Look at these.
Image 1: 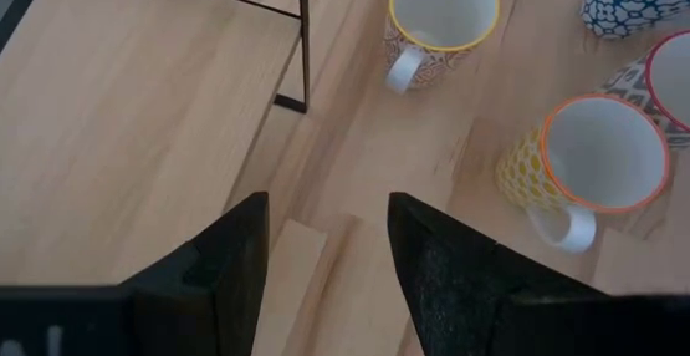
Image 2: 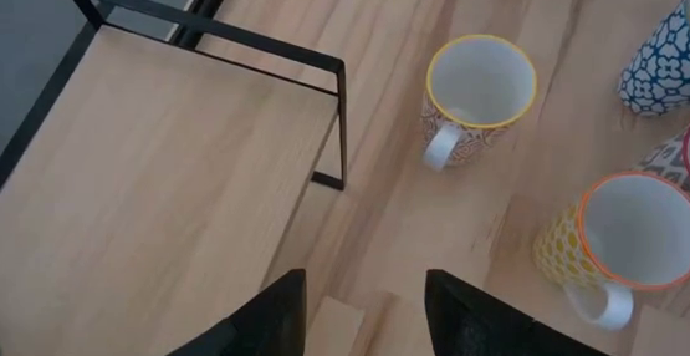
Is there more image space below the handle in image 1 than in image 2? Yes.
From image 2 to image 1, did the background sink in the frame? No.
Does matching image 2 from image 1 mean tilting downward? No.
